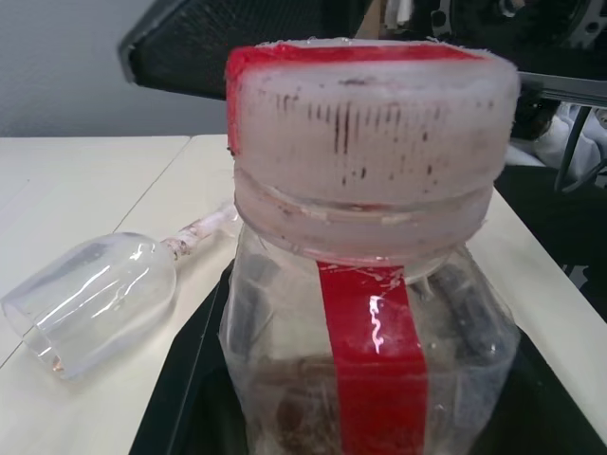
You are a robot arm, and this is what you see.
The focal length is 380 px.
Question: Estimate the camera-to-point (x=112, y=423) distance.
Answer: 20.6 cm

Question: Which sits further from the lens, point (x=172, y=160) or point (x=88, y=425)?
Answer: Point (x=172, y=160)

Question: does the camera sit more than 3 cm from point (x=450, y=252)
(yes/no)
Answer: Yes

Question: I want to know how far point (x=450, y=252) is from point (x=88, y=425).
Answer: 22.9 cm

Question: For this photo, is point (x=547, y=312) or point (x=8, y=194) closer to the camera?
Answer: Point (x=547, y=312)

